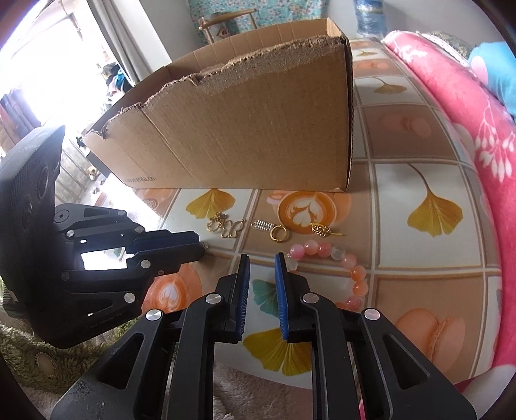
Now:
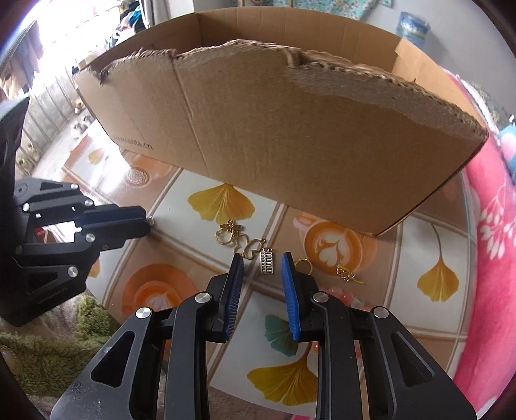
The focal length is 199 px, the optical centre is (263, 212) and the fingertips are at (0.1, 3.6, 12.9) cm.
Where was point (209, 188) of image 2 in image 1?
[200, 196]
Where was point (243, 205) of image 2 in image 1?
[226, 199]
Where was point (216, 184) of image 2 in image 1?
[205, 191]
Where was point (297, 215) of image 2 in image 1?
[270, 194]
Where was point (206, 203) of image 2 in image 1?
[199, 206]
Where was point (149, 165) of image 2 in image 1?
[156, 194]
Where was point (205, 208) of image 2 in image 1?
[199, 210]
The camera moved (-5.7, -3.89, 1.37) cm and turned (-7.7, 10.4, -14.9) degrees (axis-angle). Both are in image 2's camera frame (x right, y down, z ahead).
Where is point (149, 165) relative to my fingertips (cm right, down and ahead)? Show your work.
Match in image 1: (156, 194)
Lens distortion: too large to triangulate
Depth: about 18.3 cm
Right of the camera: about -12.2 cm
Down from the camera: about -5.0 cm
From the fingertips = (right, down, depth) - fingertips = (-12.2, -5.0, 18.3) - (0.1, 3.6, 12.9) = (-12.3, -8.6, 5.4) cm
Is that point where the fingertips would close? no
